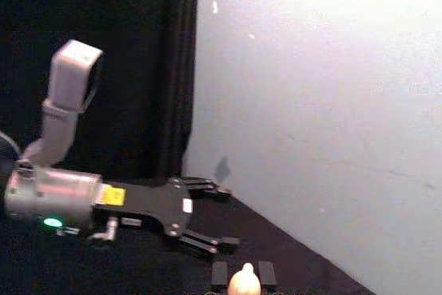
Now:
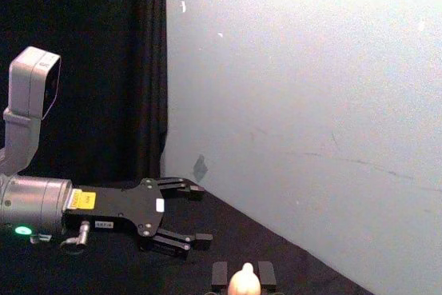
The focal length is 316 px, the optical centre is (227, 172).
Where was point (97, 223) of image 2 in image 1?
[124, 220]
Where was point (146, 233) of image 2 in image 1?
[173, 232]
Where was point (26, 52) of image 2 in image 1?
[70, 45]
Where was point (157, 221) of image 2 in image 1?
[184, 221]
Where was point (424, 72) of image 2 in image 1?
out of view
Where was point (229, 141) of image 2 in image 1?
[255, 144]
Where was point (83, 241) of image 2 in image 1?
[110, 237]
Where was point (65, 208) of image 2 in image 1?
[95, 202]
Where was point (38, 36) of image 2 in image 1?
[72, 32]
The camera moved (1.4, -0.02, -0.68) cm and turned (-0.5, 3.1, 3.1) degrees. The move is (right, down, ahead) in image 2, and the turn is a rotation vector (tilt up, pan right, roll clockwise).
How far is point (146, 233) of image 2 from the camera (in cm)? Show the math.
In image 1: (173, 232)
Lens distortion: small
Corrected for the turn = (173, 232) rotated by (0.5, -3.1, -3.1) degrees = (159, 233)
Disparity in x = 159 - 146 = 13 px
Pixels from centre = 159 - 227 = -68 px
Depth = (focal length * move right - pixels from centre * move ahead) / disparity = (316 * 1.4 - (-68) * (-0.68)) / 13 = (442.4 - 46.24) / 13 = 396.16 / 13 = 30.5 cm
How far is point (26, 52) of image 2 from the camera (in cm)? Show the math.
In image 1: (70, 45)
Lens distortion: small
Corrected for the turn = (70, 45) rotated by (0.5, -3.1, -3.1) degrees = (40, 47)
Disparity in x = 40 - 26 = 14 px
Pixels from centre = 40 - 227 = -187 px
Depth = (focal length * move right - pixels from centre * move ahead) / disparity = (316 * 1.4 - (-187) * (-0.68)) / 14 = (442.4 - 127.16) / 14 = 315.24 / 14 = 22.5 cm
